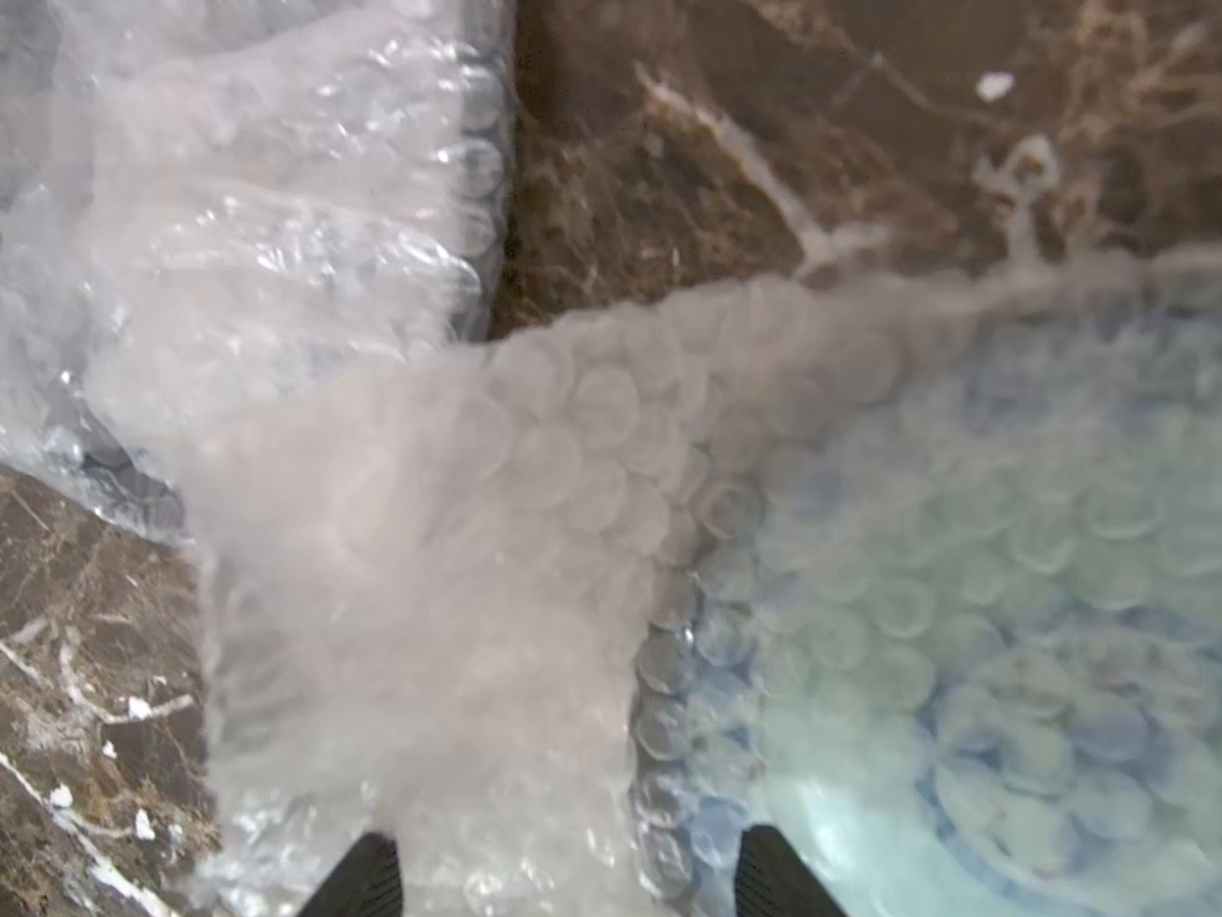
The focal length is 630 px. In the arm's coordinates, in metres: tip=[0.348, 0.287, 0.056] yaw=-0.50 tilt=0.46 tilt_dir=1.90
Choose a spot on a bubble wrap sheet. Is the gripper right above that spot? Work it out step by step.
Bubble wrap sheet: at (1020, 804)
Where the gripper would land: (634, 736)
Gap right in the image ≈ 0.068 m
Gap up in the image ≈ 0.000 m
Image right, in the arm's axes = (cos(yaw), sin(yaw)) = (cos(-0.50), sin(-0.50)) = (0.878, -0.479)
Image up, in the arm's axes = (-sin(yaw), cos(yaw)) = (0.479, 0.878)
Move = gap right * image right + gap up * image up = 0.068 * (0.878, -0.479) + 0.000 * (0.479, 0.878) = (0.060, -0.033) m
Goal = tip + move = (0.348, 0.287) + (0.060, -0.033) = (0.408, 0.254) m
Length of the move = sqrt(0.060^2 + (-0.033)^2) = 0.068 m
Lined up (within 0.02 m)? 0.068 >= 0.02, so no
